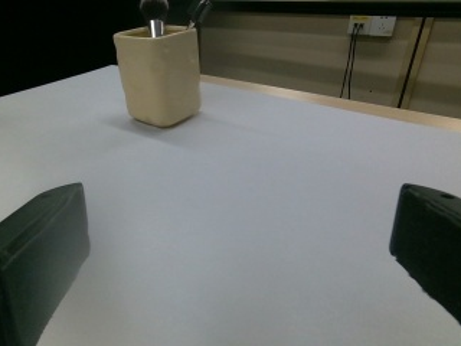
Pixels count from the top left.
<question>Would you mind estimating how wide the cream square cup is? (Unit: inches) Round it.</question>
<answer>approximately 4 in</answer>
